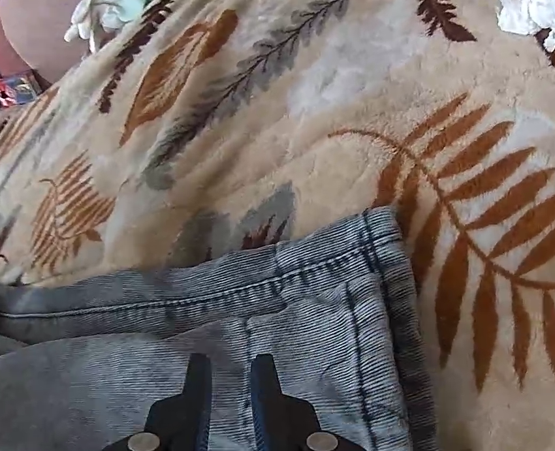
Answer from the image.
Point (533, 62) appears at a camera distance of 19.2 cm.
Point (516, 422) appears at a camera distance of 12.5 cm.
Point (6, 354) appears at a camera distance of 24.8 cm.
